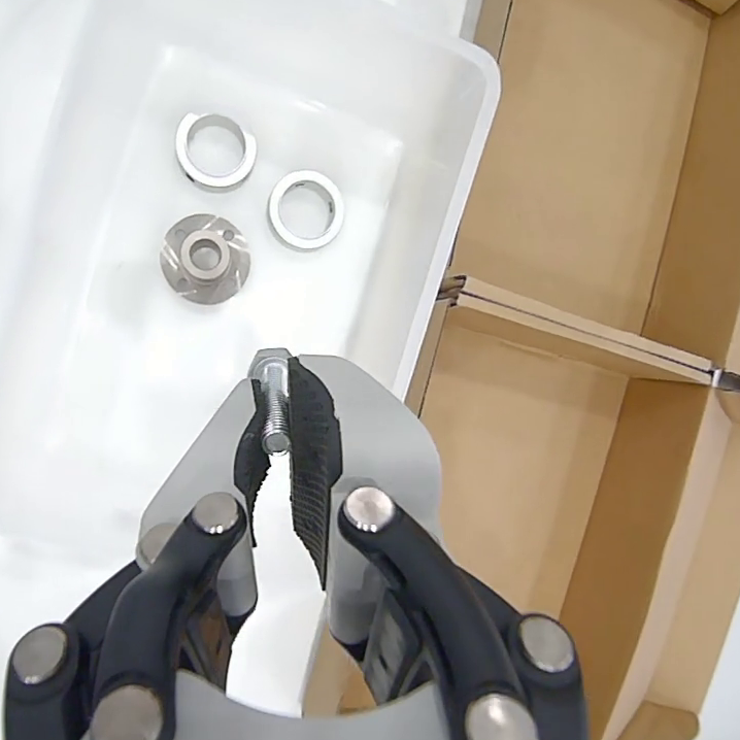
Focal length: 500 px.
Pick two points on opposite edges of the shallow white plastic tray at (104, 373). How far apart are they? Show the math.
Actual span ≈ 19.5 cm
Edge pixels: (33, 205), (425, 325)
Apparent span = √((425 − 33)² + (325 − 205)²) = 410 px
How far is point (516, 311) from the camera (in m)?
0.30
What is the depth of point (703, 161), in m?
0.37
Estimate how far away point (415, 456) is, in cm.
10.0
